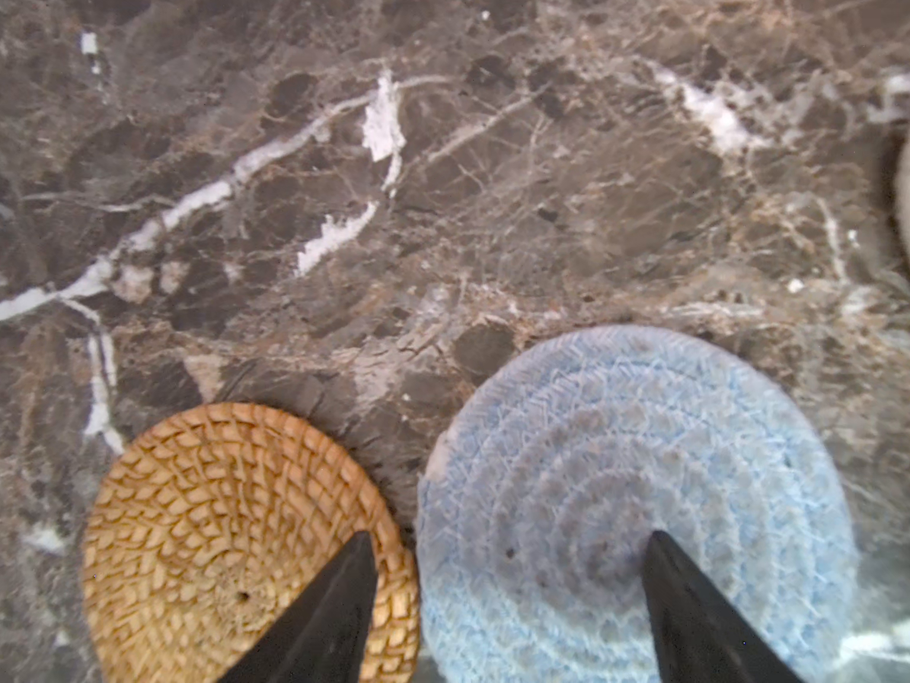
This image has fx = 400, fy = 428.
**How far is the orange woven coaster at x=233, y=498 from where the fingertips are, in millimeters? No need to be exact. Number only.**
79

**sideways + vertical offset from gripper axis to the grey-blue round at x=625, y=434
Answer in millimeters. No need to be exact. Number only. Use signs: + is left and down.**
(-30, -22)

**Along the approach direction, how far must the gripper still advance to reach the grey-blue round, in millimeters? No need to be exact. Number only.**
14

